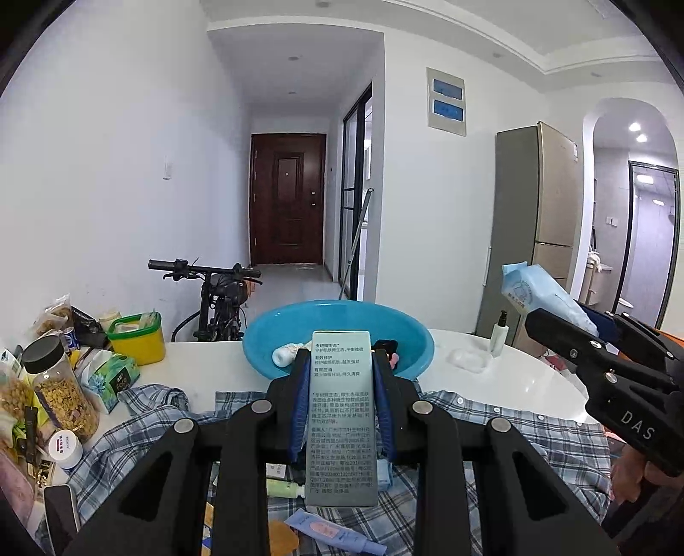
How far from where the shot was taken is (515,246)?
5.095 feet

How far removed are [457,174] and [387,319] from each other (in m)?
1.524

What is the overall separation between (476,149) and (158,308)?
2.267m

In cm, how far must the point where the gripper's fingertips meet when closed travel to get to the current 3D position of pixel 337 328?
49.6

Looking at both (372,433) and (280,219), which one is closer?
(372,433)

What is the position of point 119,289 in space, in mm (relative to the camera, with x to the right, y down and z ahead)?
(-856, 4, 744)

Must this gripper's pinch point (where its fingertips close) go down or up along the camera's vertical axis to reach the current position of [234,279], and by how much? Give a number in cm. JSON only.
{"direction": "up", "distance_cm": 7.2}

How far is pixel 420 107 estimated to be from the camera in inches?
55.26

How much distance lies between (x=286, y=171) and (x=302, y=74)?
189.4cm

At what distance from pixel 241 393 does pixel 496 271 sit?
1.959 metres

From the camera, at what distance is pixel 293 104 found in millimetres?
2921

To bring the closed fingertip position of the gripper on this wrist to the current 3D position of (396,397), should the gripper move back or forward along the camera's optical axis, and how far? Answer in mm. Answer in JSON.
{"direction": "back", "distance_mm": 43}

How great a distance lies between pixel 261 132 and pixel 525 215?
12.642 ft

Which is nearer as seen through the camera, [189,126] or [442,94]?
[189,126]

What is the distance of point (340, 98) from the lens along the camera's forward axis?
2759 millimetres

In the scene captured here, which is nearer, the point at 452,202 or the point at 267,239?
the point at 452,202

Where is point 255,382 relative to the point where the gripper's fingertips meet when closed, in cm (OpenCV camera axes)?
(-16.5, 14.5, 33.5)

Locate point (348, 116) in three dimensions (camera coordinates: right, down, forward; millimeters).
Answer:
(84, -2027, 2617)

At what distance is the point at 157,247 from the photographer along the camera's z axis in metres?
1.082

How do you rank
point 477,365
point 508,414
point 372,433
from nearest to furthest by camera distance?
1. point 372,433
2. point 508,414
3. point 477,365

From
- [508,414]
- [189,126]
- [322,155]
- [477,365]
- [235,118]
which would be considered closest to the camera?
[508,414]

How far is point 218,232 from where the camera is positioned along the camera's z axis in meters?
2.236

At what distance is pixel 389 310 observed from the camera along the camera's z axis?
0.591m

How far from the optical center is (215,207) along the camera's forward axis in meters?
2.086

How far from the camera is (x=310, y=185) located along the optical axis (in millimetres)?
3976

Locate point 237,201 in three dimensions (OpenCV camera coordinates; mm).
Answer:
(-1319, -1109, 3019)

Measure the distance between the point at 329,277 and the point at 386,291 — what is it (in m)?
2.012
